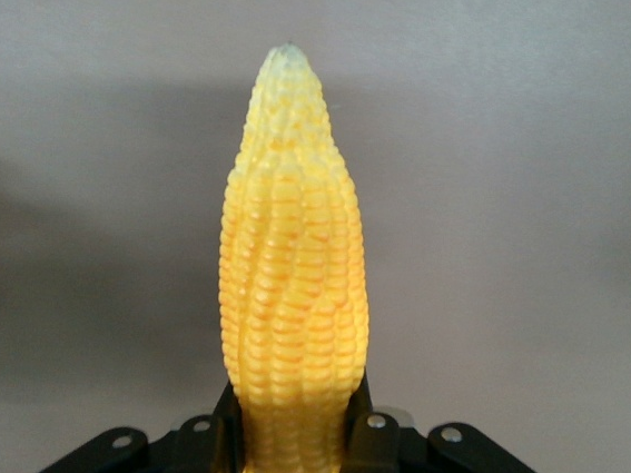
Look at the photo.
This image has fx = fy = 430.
The surface at [597, 149] is how far from the camera? Report lengths in cm.
Looks like 28.0 cm.

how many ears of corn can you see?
there's just one ear of corn.

What depth does the camera see the corn at pixel [294, 282] at? Report lengths in cm.
That's 11.2 cm.

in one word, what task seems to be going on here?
grasping

Range to the surface at [84, 79]? Report lengths in cm.
Close to 30.8 cm.

How much is the distance from the surface at [354, 132] to the surface at [597, 149]? Report lengths in cm.
Roughly 16.3 cm.

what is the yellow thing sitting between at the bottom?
two black gripper fingers

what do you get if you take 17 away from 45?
it's 28

